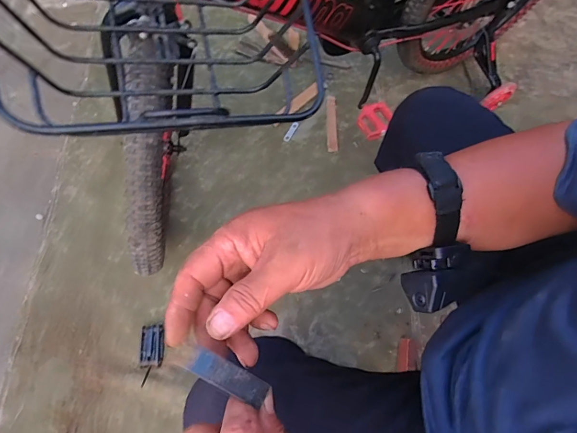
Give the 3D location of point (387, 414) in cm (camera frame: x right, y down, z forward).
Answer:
(9.8, 19.6, 36.9)

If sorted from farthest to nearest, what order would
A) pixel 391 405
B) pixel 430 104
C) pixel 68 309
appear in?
1. pixel 68 309
2. pixel 430 104
3. pixel 391 405

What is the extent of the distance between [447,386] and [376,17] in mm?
709

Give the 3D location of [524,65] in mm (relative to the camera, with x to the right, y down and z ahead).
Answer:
(657, -421, 1019)

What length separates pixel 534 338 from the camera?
25.8cm

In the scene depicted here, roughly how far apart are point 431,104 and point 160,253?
480mm

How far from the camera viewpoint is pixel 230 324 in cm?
23.0

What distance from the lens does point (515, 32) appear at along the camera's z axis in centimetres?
104.1

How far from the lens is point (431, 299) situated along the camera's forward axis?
269mm

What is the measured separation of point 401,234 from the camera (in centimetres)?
27.7

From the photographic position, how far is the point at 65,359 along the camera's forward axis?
2.773 feet

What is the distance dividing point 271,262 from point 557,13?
1294 mm

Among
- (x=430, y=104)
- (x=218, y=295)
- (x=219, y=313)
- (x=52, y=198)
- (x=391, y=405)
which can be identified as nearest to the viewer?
(x=219, y=313)

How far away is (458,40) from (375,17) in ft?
1.338

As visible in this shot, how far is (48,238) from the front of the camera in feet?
3.226

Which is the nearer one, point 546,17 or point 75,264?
point 75,264

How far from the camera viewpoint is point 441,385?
337mm

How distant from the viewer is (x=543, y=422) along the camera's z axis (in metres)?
0.221

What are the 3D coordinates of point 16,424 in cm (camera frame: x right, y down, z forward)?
(-55.8, 42.7, 80.3)

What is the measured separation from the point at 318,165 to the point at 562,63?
0.744 meters

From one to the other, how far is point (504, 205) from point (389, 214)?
95mm

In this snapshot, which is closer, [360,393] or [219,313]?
[219,313]

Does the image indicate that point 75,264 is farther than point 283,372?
Yes
